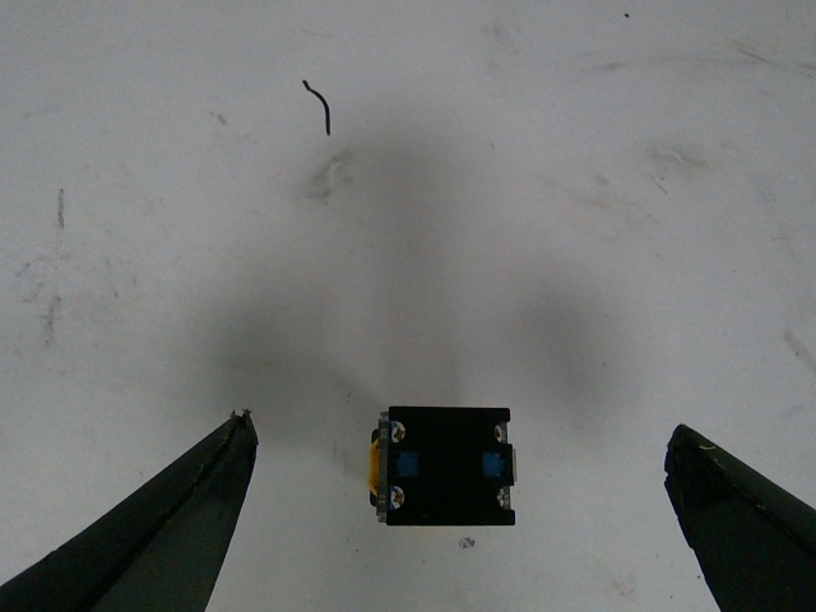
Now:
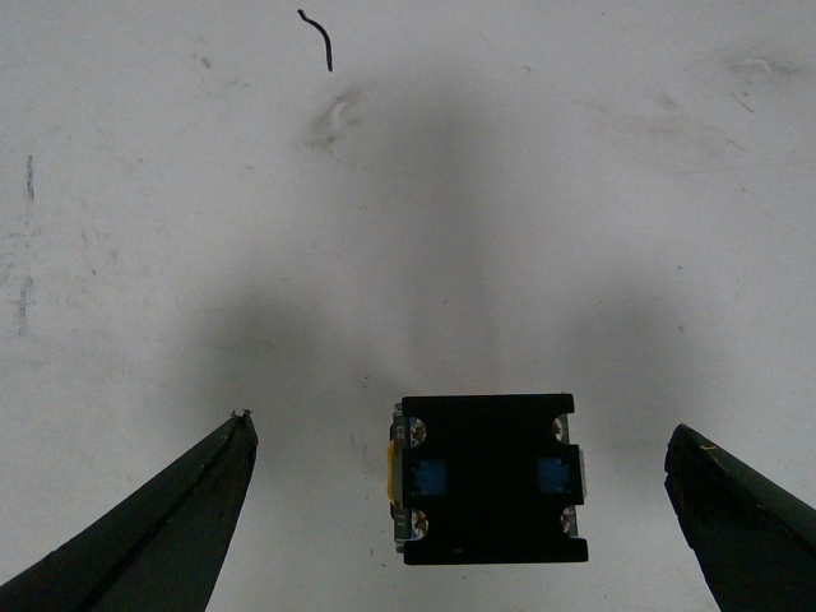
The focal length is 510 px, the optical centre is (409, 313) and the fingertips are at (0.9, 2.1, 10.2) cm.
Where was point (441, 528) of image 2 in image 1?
[413, 500]
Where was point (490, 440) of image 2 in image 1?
[450, 438]
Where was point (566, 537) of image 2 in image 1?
[501, 508]
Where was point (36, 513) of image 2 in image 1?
[55, 502]
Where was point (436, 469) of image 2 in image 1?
[411, 459]
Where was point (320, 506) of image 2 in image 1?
[306, 501]
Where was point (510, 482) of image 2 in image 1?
[463, 469]
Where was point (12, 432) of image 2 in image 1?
[36, 430]
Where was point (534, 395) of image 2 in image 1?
[483, 408]
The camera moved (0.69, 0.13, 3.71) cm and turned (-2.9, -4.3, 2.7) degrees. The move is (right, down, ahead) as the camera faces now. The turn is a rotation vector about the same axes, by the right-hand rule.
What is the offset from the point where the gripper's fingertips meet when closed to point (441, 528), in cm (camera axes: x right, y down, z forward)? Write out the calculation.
In image 1: (413, 500)
Lens distortion: small
With the camera's turn undone = (413, 500) rotated by (2.9, 4.3, -2.7) degrees = (459, 471)
Disparity in y = 471 - 528 = -57 px
Pixels from centre = 471 - 313 = 158 px
Depth = (focal length * move down - pixels from centre * move ahead) / disparity = (510 * 0.13 - 158 * 3.71) / (-57) = (66.3 - 586.18) / (-57) = -519.88 / (-57) = 9.1 cm
Right of the camera = (x - centre x) * depth / focal length = (441 - 409) * 9.1 / 510 = 0.6 cm
Down from the camera = (y - centre y) * depth / focal length = (528 - 313) * 9.1 / 510 = 3.8 cm
From the fingertips = (right, down, depth) - fingertips = (0.6, 3.8, 9.1) - (0.9, 2.1, 10.2) = (-0.3, 1.7, -1.1) cm
If I closed now, would that point be between the fingertips? yes
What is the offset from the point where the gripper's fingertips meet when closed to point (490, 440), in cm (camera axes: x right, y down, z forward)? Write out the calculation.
In image 1: (450, 438)
Lens distortion: small
With the camera's turn undone = (450, 438) rotated by (2.9, 4.3, -2.7) degrees = (493, 409)
Disparity in y = 409 - 440 = -31 px
Pixels from centre = 409 - 313 = 96 px
Depth = (focal length * move down - pixels from centre * move ahead) / disparity = (510 * 0.13 - 96 * 3.71) / (-31) = (66.3 - 356.16) / (-31) = -289.86 / (-31) = 9.4 cm
Right of the camera = (x - centre x) * depth / focal length = (490 - 409) * 9.4 / 510 = 1.5 cm
Down from the camera = (y - centre y) * depth / focal length = (440 - 313) * 9.4 / 510 = 2.3 cm
From the fingertips = (right, down, depth) - fingertips = (1.5, 2.3, 9.4) - (0.9, 2.1, 10.2) = (0.6, 0.2, -0.8) cm
If I closed now, would that point be between the fingertips? yes
